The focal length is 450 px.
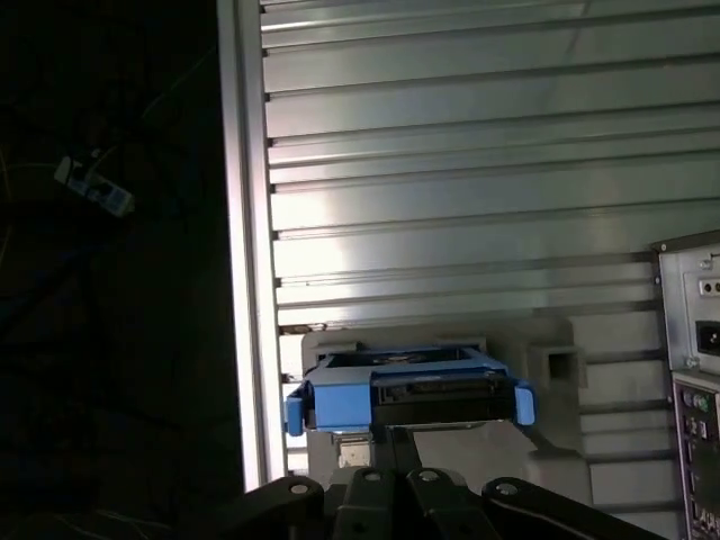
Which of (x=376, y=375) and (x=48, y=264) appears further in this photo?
(x=48, y=264)

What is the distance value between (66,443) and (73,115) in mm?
919

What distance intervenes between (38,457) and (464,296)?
138.0 cm

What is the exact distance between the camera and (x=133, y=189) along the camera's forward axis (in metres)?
1.236

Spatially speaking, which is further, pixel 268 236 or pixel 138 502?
pixel 138 502

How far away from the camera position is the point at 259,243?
1.225ft

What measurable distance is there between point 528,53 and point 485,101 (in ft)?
0.180

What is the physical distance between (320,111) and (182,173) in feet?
3.236

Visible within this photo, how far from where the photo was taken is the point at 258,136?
1.233 ft

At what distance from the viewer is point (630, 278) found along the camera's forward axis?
0.358 meters

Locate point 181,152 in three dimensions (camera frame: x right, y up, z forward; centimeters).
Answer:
(-50.0, 34.6, 124.0)

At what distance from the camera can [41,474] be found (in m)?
1.215

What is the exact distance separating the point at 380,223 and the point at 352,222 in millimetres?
23

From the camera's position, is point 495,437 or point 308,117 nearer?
point 495,437

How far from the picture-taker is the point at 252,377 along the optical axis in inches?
14.49

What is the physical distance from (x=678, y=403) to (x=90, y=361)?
132.9cm

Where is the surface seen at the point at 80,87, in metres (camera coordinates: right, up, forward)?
(-0.795, 0.537, 1.250)

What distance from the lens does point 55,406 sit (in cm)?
121.6

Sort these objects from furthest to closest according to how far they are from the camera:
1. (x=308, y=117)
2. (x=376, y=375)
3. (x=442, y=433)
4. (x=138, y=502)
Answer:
1. (x=138, y=502)
2. (x=308, y=117)
3. (x=442, y=433)
4. (x=376, y=375)

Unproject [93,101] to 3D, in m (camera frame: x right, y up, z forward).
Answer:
(-0.755, 0.494, 1.248)

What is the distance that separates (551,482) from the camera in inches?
8.41

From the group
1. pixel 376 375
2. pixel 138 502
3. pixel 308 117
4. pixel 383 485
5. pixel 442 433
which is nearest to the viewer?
pixel 383 485

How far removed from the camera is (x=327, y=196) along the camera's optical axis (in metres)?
0.373
